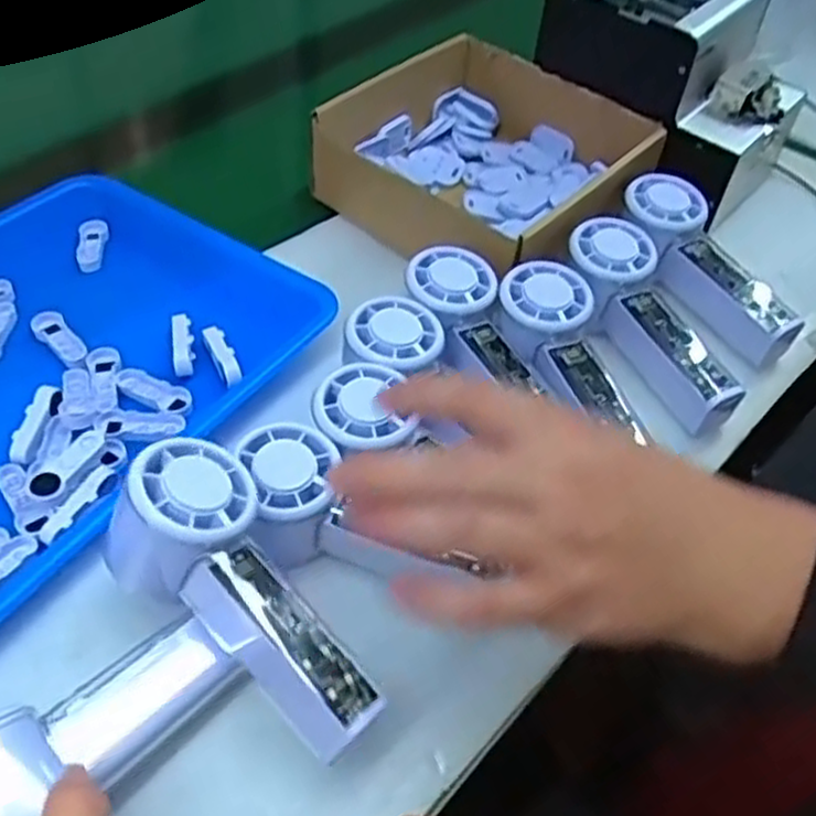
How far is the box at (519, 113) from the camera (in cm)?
63.9
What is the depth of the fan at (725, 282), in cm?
58.6
